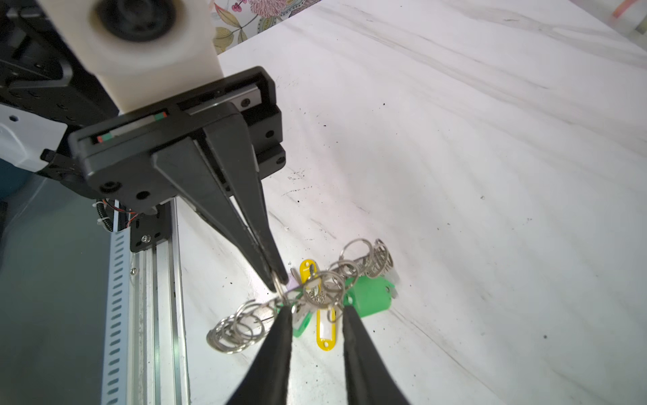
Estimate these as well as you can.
The straight-line distance between the gripper tips and the yellow tag located at (327, 331) is 20.2 centimetres.
